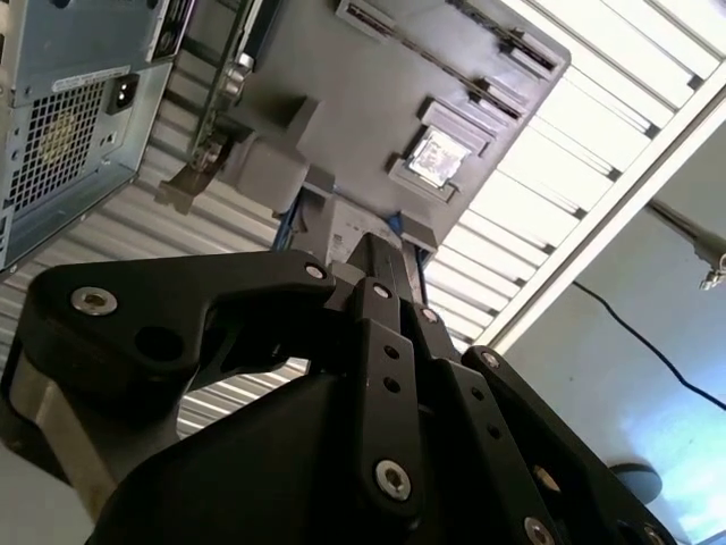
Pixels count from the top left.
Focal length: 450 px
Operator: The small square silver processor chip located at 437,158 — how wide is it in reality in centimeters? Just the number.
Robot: 3.6
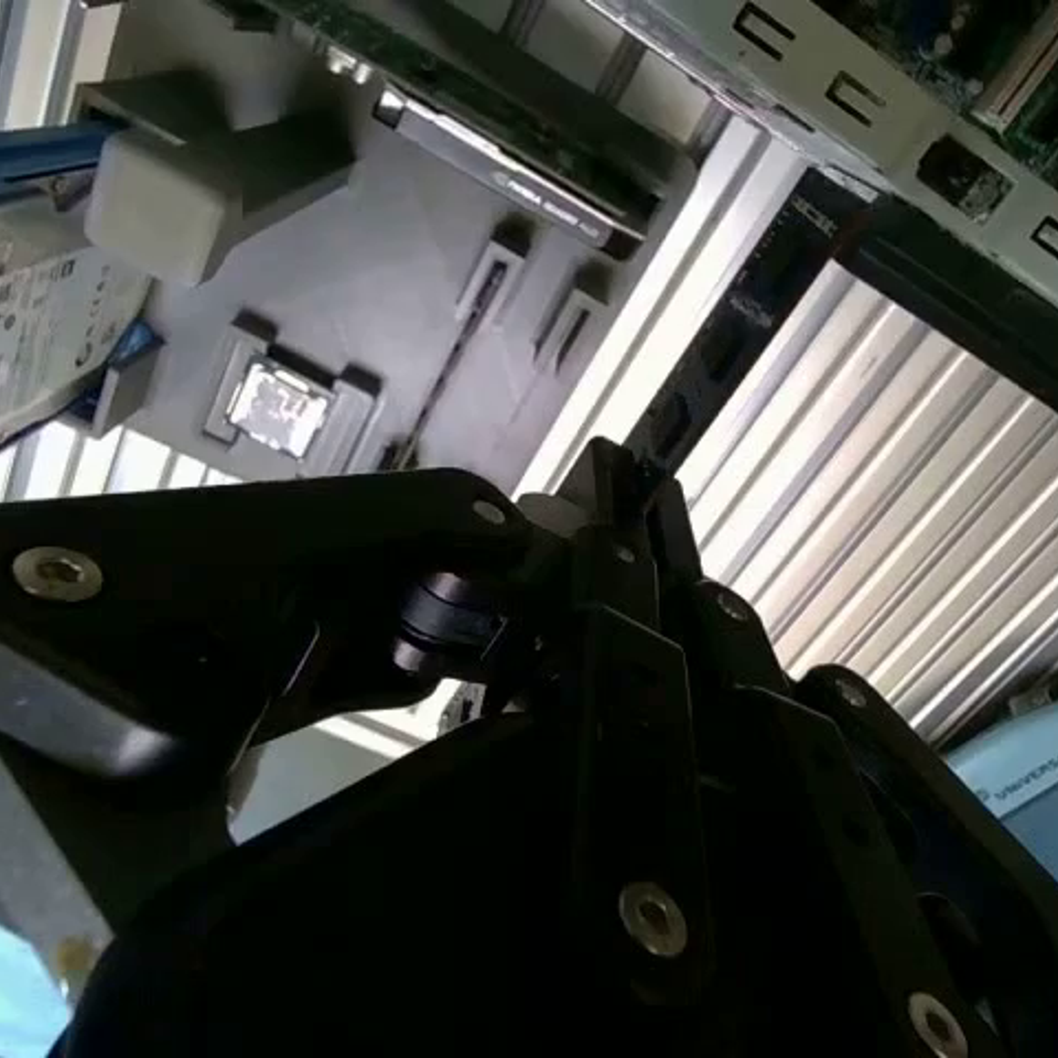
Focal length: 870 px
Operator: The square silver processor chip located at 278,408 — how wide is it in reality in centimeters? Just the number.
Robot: 3.6
